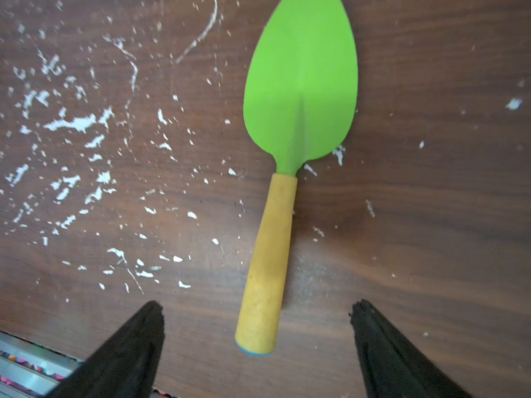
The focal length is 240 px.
* **EE-frame delta to the scoop:** 0.030m right, 0.071m up, 0.103m forward
